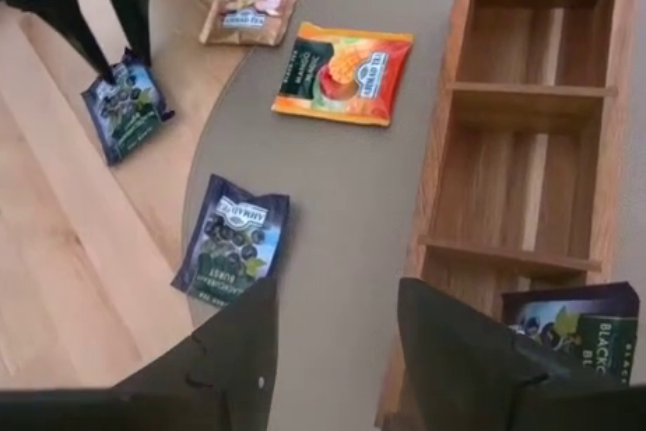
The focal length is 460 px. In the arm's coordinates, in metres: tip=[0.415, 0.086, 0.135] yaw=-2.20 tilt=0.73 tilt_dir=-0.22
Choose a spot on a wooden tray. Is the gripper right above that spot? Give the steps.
Wooden tray: pixel (519, 191)
Going straight down, the gripper lands at: (410, 329)
Offset right in the image ≈ 0.060 m
Offset up in the image ≈ 0.067 m
Image right, in the arm's axes = (cos(yaw), sin(yaw)) = (cos(-2.20), sin(-2.20)) = (-0.589, -0.808)
Image up, in the arm's axes = (-sin(yaw), cos(yaw)) = (0.808, -0.589)
Move = offset right * image right + offset up * image up = 0.060 * (-0.589, -0.808) + 0.067 * (0.808, -0.589) = (0.019, -0.088) m
New position = tip + move = (0.415, 0.086) + (0.019, -0.088) = (0.434, -0.002) m
Distance to move = sqrt(0.019^2 + (-0.088)^2) = 0.090 m
Lined up (within 0.02 m)? 0.090 >= 0.02, so no
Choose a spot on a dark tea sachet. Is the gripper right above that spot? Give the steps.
Dark tea sachet: pixel (580, 321)
Going straight down, the gripper lands at: (410, 329)
Offset right in the image ≈ 0.068 m
Offset up in the image ≈ -0.001 m
Image right, in the arm's axes = (cos(yaw), sin(yaw)) = (cos(-2.20), sin(-2.20)) = (-0.589, -0.808)
Image up, in the arm's axes = (-sin(yaw), cos(yaw)) = (0.808, -0.589)
Move = offset right * image right + offset up * image up = 0.068 * (-0.589, -0.808) + (-0.001) * (0.808, -0.589) = (-0.041, -0.054) m
New position = tip + move = (0.415, 0.086) + (-0.041, -0.054) = (0.374, 0.032) m
Distance to move = sqrt((-0.041)^2 + (-0.054)^2) = 0.068 m
Lined up (within 0.02 m)? 0.068 >= 0.02, so no
